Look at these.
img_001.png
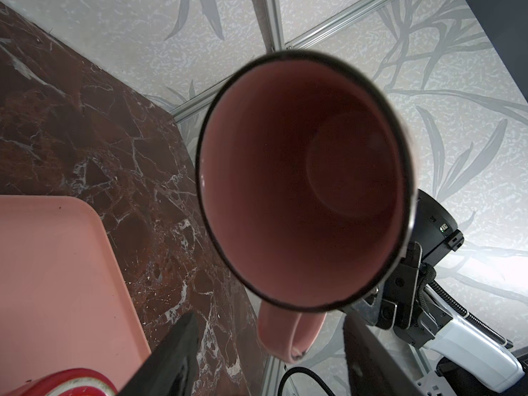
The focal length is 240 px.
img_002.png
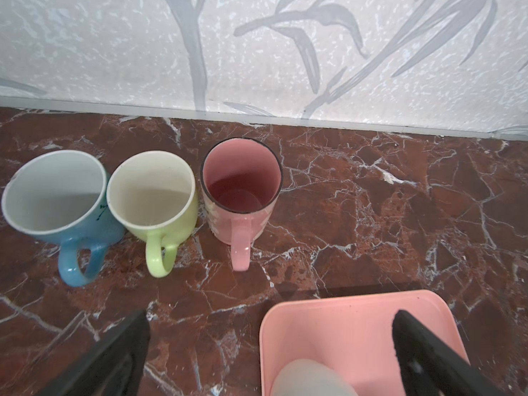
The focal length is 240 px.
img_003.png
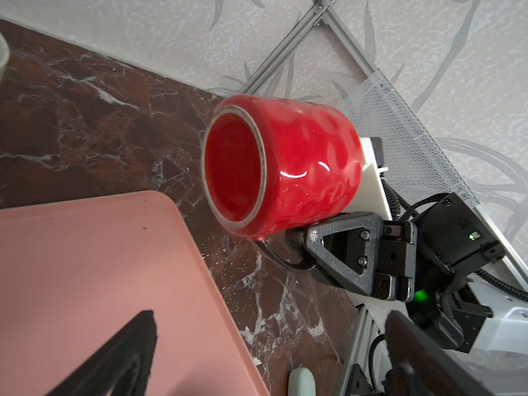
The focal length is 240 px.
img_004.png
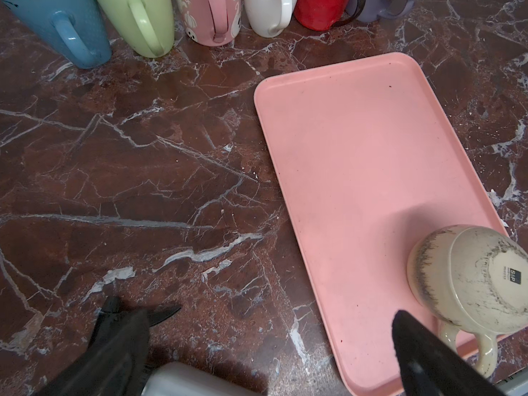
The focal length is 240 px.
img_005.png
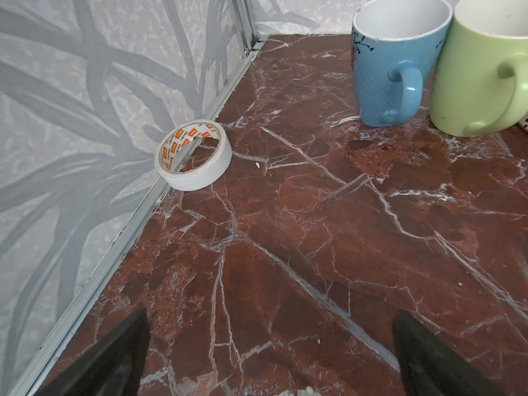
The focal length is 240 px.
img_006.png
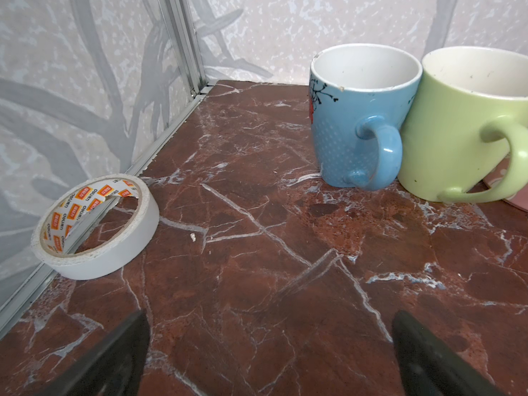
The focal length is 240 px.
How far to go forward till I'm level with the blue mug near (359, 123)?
4.5 in
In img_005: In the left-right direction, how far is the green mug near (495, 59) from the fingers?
6.9 in right
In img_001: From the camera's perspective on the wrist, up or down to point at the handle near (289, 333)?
down
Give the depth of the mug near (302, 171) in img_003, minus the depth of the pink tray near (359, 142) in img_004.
-8.2 in
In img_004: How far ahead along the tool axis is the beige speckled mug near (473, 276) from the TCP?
3.9 in
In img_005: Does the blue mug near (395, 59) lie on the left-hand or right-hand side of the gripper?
right
